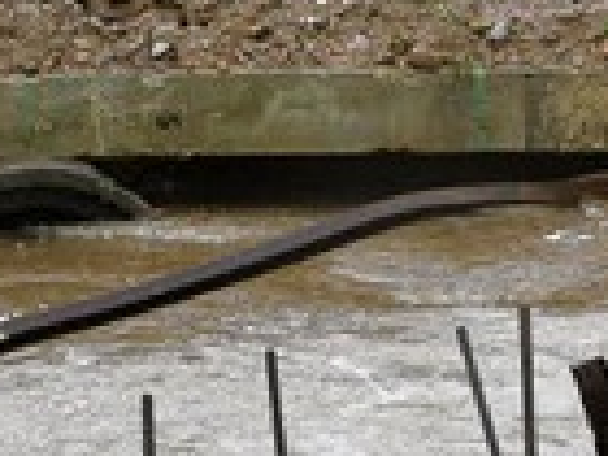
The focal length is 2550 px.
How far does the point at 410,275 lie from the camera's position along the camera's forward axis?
9.86 metres

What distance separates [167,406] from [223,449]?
0.54 m

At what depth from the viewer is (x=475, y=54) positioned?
1105 centimetres

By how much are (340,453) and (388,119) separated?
11.9 ft

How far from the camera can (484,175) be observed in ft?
36.8

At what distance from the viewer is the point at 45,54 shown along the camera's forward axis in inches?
441

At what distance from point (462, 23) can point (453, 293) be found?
81.5 inches

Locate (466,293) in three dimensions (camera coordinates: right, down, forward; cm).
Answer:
(61, 25, 959)

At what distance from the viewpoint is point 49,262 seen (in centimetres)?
1043

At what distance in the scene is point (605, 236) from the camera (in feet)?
33.8

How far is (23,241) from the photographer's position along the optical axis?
35.6ft

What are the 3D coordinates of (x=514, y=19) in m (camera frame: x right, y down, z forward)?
(0.95, -0.94, 11.42)

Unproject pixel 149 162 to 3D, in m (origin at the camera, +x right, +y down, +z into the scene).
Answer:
(-0.67, -0.28, 11.24)

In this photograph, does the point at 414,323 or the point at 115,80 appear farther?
the point at 115,80

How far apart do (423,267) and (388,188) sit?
1.32 m

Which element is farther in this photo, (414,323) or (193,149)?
(193,149)

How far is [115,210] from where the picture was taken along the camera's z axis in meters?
11.1

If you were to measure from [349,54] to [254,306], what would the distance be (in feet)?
6.70

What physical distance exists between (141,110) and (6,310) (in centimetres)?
158

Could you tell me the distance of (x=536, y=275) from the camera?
32.2 feet
